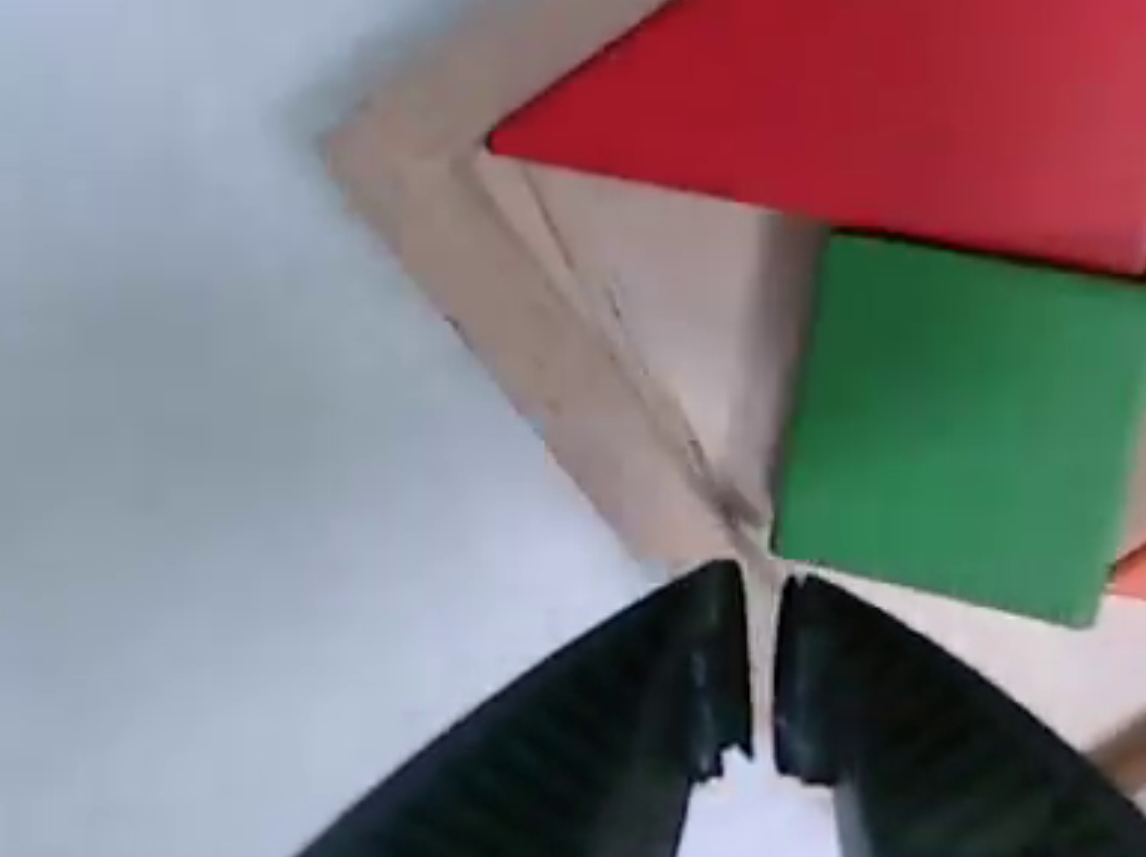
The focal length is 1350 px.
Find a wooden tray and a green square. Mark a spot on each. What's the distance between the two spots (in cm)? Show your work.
Wooden tray: at (543, 343), depth ≈ 15.0 cm
Green square: at (968, 415), depth ≈ 14.5 cm
Offset across the image ≈ 4.7 cm
Depth offset = 15.0 - 14.5 = 0.5 cm
Straight-line distance = √(offset across the image² + depth offset²) = √(4.7² + 0.5²) = 4.7 cm
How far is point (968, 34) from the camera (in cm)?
13.9
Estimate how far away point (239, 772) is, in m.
0.163
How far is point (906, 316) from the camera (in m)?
0.143
